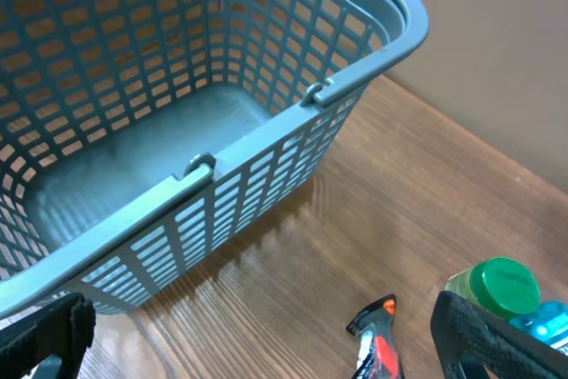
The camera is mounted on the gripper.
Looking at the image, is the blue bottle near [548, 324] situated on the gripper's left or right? right
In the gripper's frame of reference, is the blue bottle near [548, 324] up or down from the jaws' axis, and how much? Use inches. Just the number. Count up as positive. -8.4
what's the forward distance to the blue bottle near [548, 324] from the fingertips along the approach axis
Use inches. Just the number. 7.5
